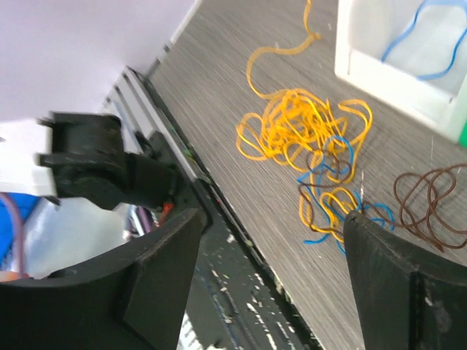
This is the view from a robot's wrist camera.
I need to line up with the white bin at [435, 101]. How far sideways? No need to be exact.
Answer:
0.11 m right
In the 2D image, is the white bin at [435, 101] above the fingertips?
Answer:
yes
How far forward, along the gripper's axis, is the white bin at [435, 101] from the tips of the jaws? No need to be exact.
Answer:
0.09 m
